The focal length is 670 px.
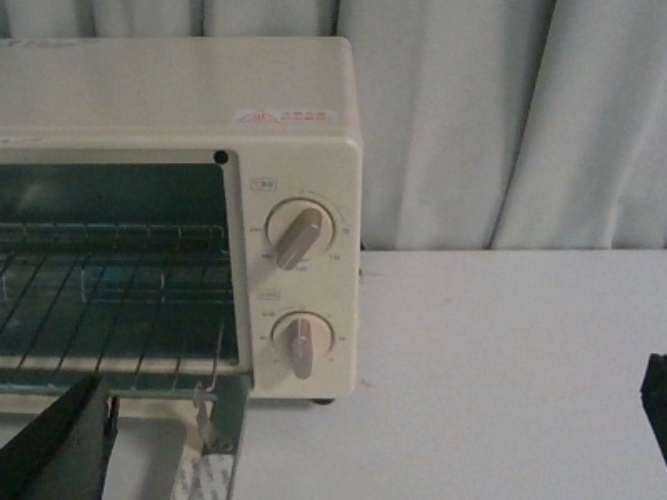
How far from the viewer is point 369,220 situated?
0.610m

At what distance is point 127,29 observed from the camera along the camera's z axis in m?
0.487

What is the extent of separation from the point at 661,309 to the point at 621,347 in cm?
7.1

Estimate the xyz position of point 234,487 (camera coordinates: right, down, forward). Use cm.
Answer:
(-6.0, 14.3, 40.0)

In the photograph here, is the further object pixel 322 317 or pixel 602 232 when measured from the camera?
pixel 602 232

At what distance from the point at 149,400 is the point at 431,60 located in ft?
1.069

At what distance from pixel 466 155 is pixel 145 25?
28.3 cm

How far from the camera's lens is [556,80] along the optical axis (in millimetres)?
522

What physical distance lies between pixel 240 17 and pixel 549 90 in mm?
247

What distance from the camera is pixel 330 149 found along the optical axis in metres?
0.330

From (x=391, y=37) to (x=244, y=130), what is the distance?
21.0 centimetres

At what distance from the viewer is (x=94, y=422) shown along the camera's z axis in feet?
0.301

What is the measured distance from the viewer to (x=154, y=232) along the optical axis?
53.4 cm

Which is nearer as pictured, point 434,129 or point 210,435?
point 210,435

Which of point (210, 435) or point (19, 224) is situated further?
point (19, 224)

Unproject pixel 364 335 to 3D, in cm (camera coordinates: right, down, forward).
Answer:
(2.4, 6.7, 52.6)

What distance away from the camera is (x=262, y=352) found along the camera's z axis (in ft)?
1.309

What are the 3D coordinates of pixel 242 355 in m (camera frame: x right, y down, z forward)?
(-0.056, 0.064, 0.405)

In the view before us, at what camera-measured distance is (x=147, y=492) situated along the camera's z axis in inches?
15.51

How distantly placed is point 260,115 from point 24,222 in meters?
0.275

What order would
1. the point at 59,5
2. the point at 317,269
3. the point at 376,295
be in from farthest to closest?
the point at 376,295 → the point at 59,5 → the point at 317,269

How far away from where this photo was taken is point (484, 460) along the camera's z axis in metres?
0.427

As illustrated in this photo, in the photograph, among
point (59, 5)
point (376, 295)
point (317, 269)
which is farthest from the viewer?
point (376, 295)
